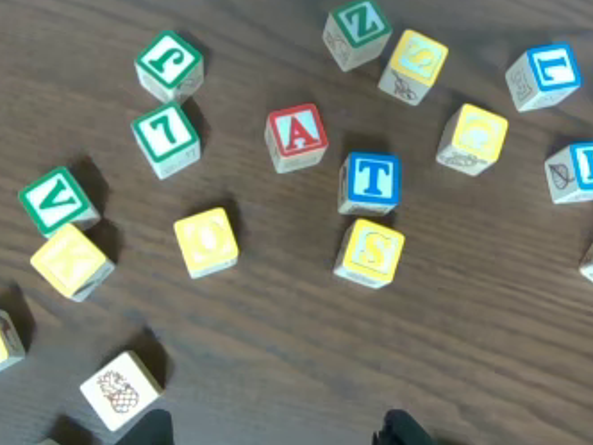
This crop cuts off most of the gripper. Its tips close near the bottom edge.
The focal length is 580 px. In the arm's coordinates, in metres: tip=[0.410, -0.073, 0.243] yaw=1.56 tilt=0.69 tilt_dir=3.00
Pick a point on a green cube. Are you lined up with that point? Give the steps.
Green cube: pixel (54, 199)
Where the gripper would land if it went straight down: (222, 393)
Offset right in the image ≈ -0.096 m
Offset up in the image ≈ 0.105 m
Image right, in the arm's axes = (cos(yaw), sin(yaw)) = (cos(1.56), sin(1.56)) = (0.011, 1.000)
Image up, in the arm's axes = (-sin(yaw), cos(yaw)) = (-1.000, 0.011)
Move = offset right × image right + offset up × image up = -0.096 × (0.011, 1.000) + 0.105 × (-1.000, 0.011) = (-0.106, -0.095) m
New position = tip + move = (0.410, -0.073) + (-0.106, -0.095) = (0.304, -0.168) m
Length of the move = √((-0.106)² + (-0.095)²) = 0.142 m
Lined up (within 0.02 m)? 0.142 ≥ 0.02, so no
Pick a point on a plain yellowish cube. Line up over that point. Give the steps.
Plain yellowish cube: pixel (74, 265)
Where the gripper would land if it went straight down: (222, 393)
Offset right in the image ≈ -0.083 m
Offset up in the image ≈ 0.068 m
Image right, in the arm's axes = (cos(yaw), sin(yaw)) = (cos(1.56), sin(1.56)) = (0.011, 1.000)
Image up, in the arm's axes = (-sin(yaw), cos(yaw)) = (-1.000, 0.011)
Move = offset right × image right + offset up × image up = -0.083 × (0.011, 1.000) + 0.068 × (-1.000, 0.011) = (-0.069, -0.082) m
New position = tip + move = (0.410, -0.073) + (-0.069, -0.082) = (0.341, -0.155) m
Length of the move = √((-0.069)² + (-0.082)²) = 0.107 m
Lined up already (within 0.02 m)? 0.107 ≥ 0.02, so no
